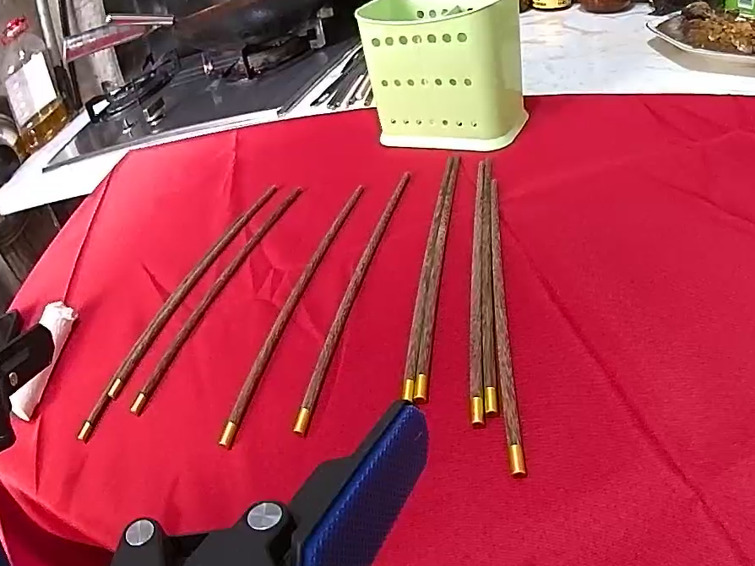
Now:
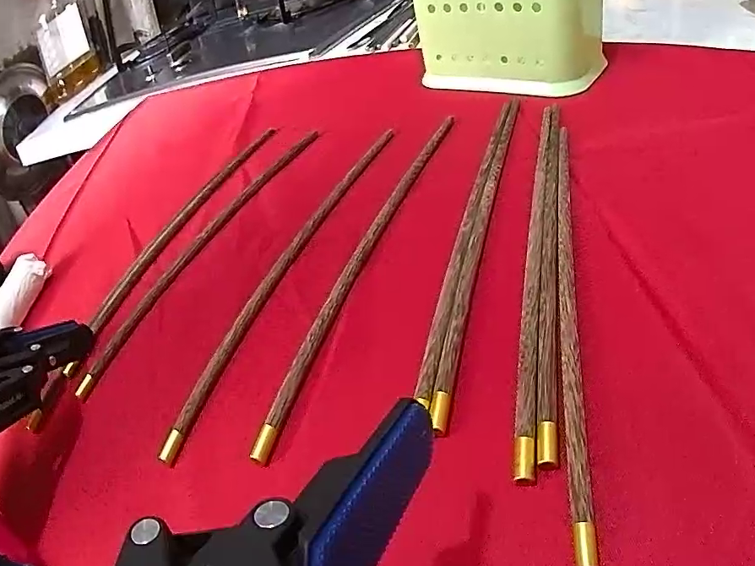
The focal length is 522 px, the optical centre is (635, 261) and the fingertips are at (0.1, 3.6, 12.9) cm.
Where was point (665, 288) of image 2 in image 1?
[567, 298]
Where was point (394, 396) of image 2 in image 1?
[388, 397]
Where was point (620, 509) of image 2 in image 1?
[539, 439]
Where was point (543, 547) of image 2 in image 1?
[487, 466]
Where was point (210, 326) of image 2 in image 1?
[244, 348]
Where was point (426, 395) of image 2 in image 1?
[411, 378]
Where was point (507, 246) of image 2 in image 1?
[456, 275]
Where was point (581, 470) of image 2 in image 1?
[512, 415]
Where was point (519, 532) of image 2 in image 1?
[471, 460]
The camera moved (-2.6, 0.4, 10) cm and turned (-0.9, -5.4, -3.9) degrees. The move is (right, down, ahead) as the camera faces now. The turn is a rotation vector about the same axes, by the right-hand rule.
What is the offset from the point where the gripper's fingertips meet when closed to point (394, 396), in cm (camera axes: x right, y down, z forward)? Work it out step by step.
Match in image 1: (388, 397)
Lens distortion: too large to triangulate
Estimated depth ≈ 17.8 cm
Right of the camera ≈ -9.1 cm
Down from the camera ≈ 5.1 cm
From the fingertips = (right, down, depth) - fingertips = (-9.1, 5.1, 17.8) - (0.1, 3.6, 12.9) = (-9.2, 1.5, 4.9) cm
Between the fingers? no
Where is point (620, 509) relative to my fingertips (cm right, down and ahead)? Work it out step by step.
Match in image 1: (539, 439)
Lens distortion: large, but it has little effect on this depth
With the camera's turn undone = (539, 439) rotated by (0.9, 5.4, 3.9) degrees = (578, 422)
Parallax in y = 422 - 509 = -87 px
Pixels from centre = 422 - 261 = 161 px
Depth = (focal length · move down - pixels from centre · move ahead) / parallax = (522 · 0.4 - 161 · 10) / (-87) = (208.8 - 1610) / (-87) = -1401.2 / (-87) = 16.1 cm
Right of the camera ≈ -0.5 cm
Down from the camera ≈ 8.3 cm
From the fingertips = (right, down, depth) - fingertips = (-0.5, 8.3, 16.1) - (0.1, 3.6, 12.9) = (-0.6, 4.7, 3.2) cm
Between the fingers? no
